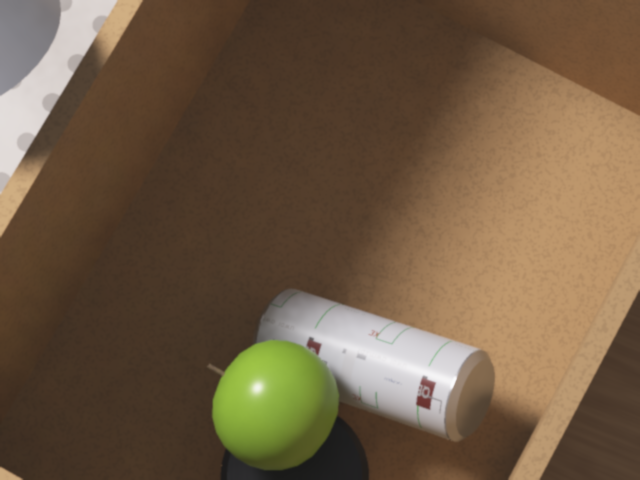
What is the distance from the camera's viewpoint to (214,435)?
1216 mm

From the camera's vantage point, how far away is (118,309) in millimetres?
1234

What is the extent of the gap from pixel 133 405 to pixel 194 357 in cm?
4.6

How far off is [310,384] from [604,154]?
0.259m

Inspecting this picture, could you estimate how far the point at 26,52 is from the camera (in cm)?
99.6

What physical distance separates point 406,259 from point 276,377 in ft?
0.528

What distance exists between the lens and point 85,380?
1.225 metres

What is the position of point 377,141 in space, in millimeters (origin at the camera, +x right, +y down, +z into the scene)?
(35, -60, 1256)

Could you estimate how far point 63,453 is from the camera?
121.5cm

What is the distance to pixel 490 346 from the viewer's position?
1226 mm

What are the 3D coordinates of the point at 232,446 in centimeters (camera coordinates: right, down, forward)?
(-4.8, 11.2, 112.5)

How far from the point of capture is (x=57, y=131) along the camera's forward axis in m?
1.034

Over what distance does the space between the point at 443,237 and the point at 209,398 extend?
0.170 m

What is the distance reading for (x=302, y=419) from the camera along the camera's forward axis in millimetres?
1110

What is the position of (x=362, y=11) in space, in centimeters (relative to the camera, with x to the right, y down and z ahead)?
(2.6, -14.1, 127.6)

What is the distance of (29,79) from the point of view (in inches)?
50.08

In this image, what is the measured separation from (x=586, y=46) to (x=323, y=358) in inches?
9.36
